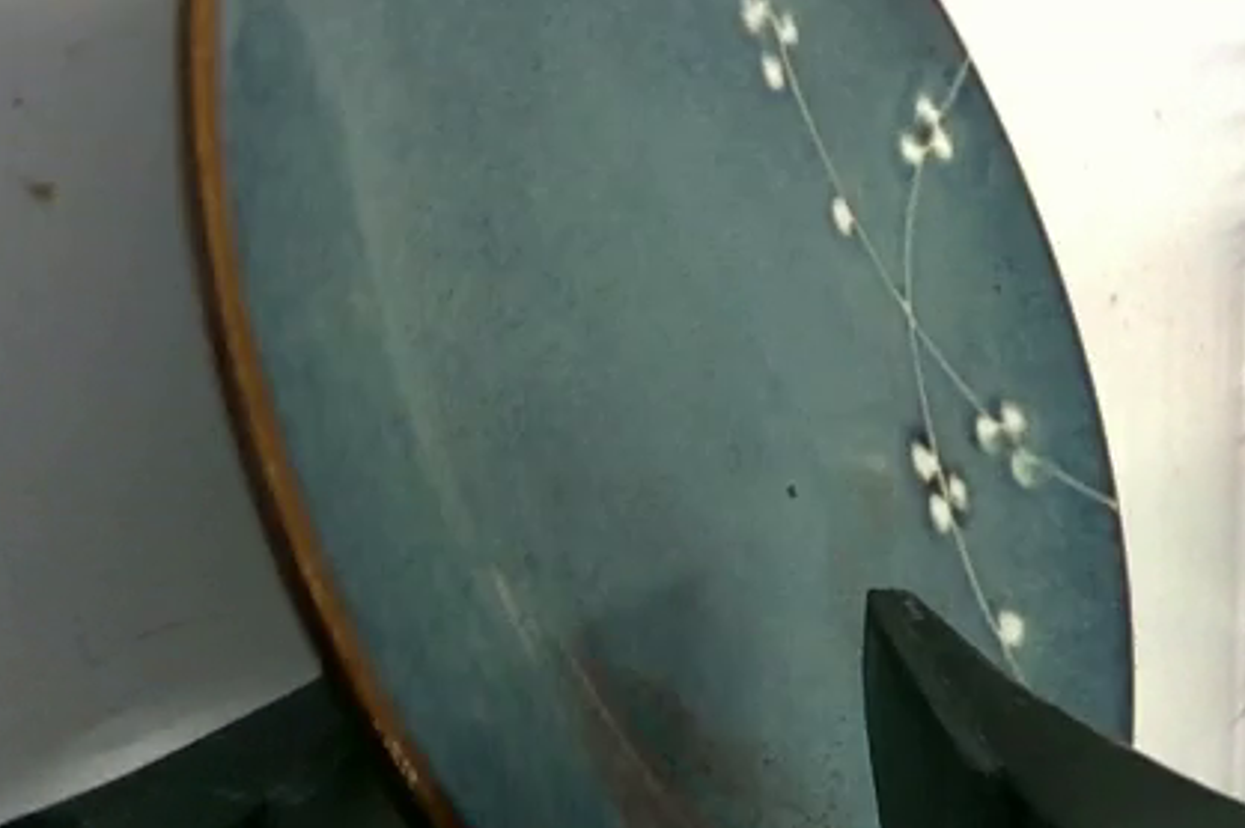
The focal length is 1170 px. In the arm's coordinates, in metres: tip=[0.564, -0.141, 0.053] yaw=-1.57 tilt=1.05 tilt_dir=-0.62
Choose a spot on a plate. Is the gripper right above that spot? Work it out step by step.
Plate: pixel (626, 349)
Where the gripper would land: (617, 599)
Error right in the picture ≈ 0.010 m
Error up in the picture ≈ 0.034 m
Picture right, in the arm's axes = (cos(yaw), sin(yaw)) = (cos(-1.57), sin(-1.57)) = (0.001, -1.000)
Picture up, in the arm's axes = (-sin(yaw), cos(yaw)) = (1.000, 0.001)
Move = error right * picture right + error up * picture up = 0.010 * (0.001, -1.000) + 0.034 * (1.000, 0.001) = (0.034, -0.010) m
Target = tip + move = (0.564, -0.141) + (0.034, -0.010) = (0.598, -0.151) m
Distance to move = sqrt(0.034^2 + (-0.010)^2) = 0.035 m
Lined up (within 0.02 m)? 0.035 >= 0.02, so no
